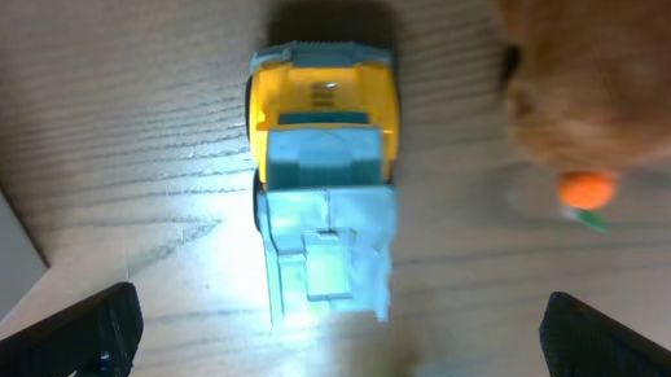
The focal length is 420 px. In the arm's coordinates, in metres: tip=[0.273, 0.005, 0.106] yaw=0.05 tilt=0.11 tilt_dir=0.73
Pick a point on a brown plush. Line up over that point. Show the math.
Brown plush: at (628, 9)
Going straight down, the gripper lands at: (326, 226)
Offset right in the picture ≈ 0.089 m
Offset up in the picture ≈ 0.067 m
Picture right, in the arm's axes = (cos(yaw), sin(yaw)) = (cos(0.05), sin(0.05)) = (0.999, 0.050)
Picture up, in the arm's axes = (-sin(yaw), cos(yaw)) = (-0.050, 0.999)
Move = offset right × picture right + offset up × picture up = 0.089 × (0.999, 0.050) + 0.067 × (-0.050, 0.999) = (0.086, 0.071) m
New position = tip + move = (0.273, 0.005) + (0.086, 0.071) = (0.359, 0.076) m
Length of the move = √(0.086² + 0.071²) = 0.112 m
Already lined up (within 0.02 m)? 0.112 ≥ 0.02, so no
